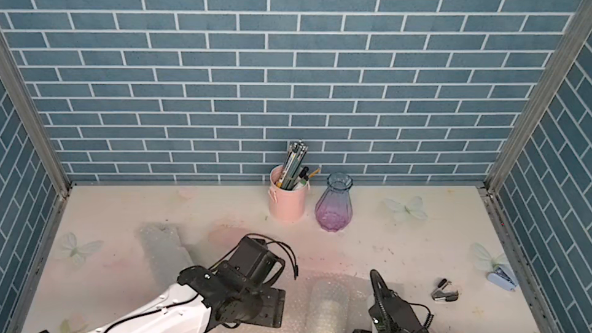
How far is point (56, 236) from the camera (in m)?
1.133
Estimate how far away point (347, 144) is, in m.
1.170
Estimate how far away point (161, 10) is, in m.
0.903
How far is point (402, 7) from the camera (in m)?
0.903
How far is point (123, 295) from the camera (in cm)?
102.6
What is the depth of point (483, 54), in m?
0.981
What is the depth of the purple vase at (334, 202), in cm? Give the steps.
Endpoints: (334, 171), (334, 232)
Physical size: about 15.2 cm
Size in pixels = 232 - 171 = 61 px
Focal length: about 450 px
Depth = focal length * physical size / size in pixels = 450 * 15.2 / 61 = 112.1 cm
